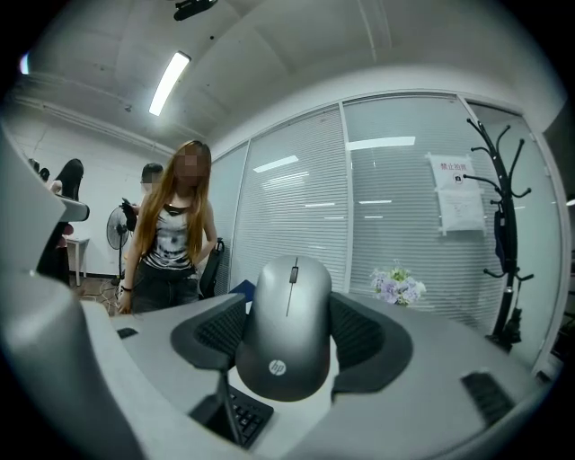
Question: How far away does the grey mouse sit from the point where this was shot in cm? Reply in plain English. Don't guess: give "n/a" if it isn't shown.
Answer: The distance between the lens and the grey mouse is 7.1 cm.

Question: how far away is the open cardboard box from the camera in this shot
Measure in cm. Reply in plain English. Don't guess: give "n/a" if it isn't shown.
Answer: n/a

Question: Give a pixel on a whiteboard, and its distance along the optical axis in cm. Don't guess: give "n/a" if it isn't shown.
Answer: n/a

